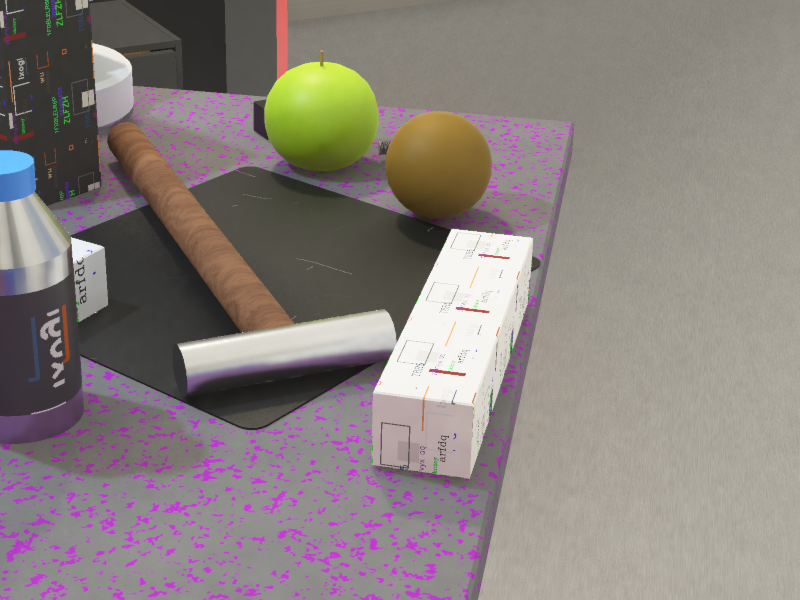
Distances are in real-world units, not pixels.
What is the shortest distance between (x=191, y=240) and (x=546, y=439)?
142.9 centimetres

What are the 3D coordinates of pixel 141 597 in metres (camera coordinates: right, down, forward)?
(-0.103, 0.119, 0.613)

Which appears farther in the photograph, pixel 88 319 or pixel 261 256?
pixel 261 256

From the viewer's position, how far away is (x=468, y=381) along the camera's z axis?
69.6 cm

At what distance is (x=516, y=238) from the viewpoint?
84.3cm

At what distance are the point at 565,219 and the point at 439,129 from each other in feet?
6.819

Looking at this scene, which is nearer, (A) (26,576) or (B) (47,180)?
(A) (26,576)

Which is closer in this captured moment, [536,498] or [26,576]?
[26,576]

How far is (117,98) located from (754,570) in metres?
1.194

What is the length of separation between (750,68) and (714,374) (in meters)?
1.671

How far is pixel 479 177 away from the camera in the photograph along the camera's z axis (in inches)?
36.81

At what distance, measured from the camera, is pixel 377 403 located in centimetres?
68.8

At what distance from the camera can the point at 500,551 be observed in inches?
78.33

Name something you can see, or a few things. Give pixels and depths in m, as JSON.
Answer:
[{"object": "ball", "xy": [438, 165], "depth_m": 0.922}, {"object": "hammer", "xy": [241, 295], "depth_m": 0.806}]

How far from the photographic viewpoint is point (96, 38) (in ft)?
6.804

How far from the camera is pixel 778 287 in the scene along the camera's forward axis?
2732 millimetres

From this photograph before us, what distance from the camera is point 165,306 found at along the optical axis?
2.770 ft

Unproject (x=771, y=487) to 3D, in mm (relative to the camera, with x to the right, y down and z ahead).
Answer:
(519, 262, 2143)
